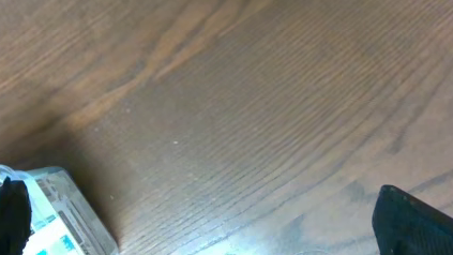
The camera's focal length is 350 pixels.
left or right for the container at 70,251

left

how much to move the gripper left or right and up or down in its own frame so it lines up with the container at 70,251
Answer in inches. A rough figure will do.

left 4 inches, down 6 inches

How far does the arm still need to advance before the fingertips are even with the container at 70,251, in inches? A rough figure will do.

approximately 5 inches

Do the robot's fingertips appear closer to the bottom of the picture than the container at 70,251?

no

